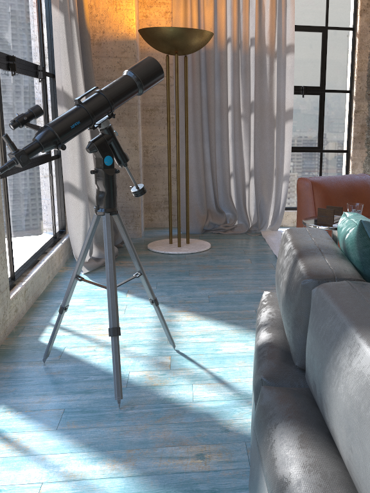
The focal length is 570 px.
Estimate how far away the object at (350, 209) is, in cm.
306.4
